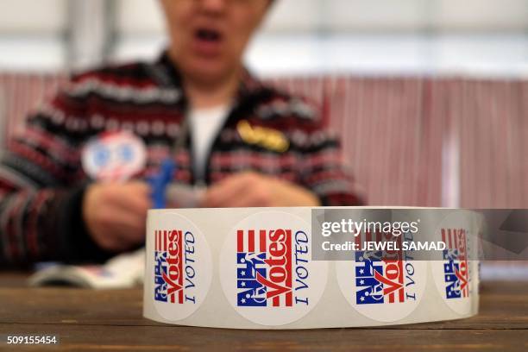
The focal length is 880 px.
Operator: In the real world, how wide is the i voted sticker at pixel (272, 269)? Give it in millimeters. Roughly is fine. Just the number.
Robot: 51
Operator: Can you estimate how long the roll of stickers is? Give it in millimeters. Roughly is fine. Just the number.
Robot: 151
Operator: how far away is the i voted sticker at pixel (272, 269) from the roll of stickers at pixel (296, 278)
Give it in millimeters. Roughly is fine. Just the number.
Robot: 11
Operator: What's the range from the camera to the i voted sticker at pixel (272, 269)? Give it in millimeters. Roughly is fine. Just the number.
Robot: 396
